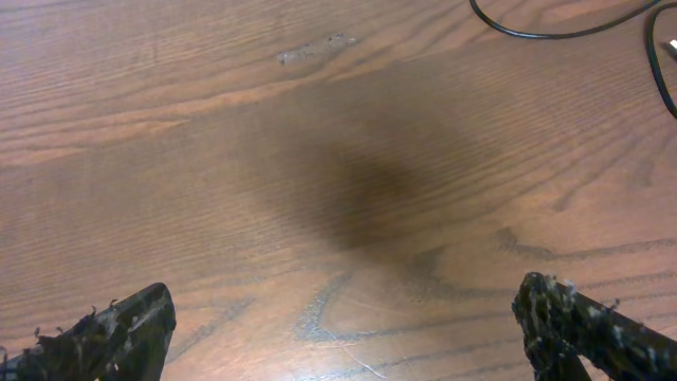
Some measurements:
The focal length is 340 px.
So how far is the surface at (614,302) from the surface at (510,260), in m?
0.077 metres
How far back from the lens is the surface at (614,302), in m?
0.253 metres
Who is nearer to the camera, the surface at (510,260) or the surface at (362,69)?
The surface at (510,260)
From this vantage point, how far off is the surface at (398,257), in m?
0.276 metres
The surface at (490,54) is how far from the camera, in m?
0.334 metres
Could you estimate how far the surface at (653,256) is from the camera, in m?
0.261 metres
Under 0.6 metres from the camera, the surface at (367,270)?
Yes
